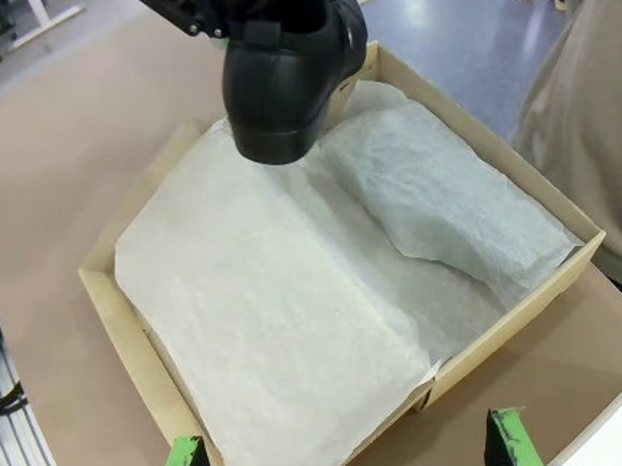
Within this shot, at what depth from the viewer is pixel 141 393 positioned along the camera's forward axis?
44.4 centimetres

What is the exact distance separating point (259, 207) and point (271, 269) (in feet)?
0.188

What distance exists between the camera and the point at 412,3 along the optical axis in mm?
2311

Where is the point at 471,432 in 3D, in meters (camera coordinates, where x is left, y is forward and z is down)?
(-0.145, 0.436, 0.182)

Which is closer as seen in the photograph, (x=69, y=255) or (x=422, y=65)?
(x=69, y=255)

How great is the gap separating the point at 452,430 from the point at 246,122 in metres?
0.322

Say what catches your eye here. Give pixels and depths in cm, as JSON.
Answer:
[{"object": "held shoe", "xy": [285, 68], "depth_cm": 32.2}, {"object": "box", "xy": [107, 314], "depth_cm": 50.2}]

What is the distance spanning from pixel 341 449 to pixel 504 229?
0.235 m

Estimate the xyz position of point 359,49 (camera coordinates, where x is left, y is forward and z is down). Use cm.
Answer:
(-3.7, 40.3, -14.9)

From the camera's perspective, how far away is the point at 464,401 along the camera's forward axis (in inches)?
17.82

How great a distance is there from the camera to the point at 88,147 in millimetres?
686

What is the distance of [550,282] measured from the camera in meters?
0.381

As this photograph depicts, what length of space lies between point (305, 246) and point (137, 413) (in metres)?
0.243

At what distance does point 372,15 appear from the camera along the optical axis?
2.269 meters

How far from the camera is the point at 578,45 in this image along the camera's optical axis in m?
0.517

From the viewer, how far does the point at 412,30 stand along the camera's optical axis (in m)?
2.183

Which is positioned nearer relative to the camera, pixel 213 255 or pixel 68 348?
pixel 213 255

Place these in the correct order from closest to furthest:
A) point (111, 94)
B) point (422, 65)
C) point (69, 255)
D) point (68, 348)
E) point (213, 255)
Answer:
point (213, 255), point (68, 348), point (69, 255), point (111, 94), point (422, 65)
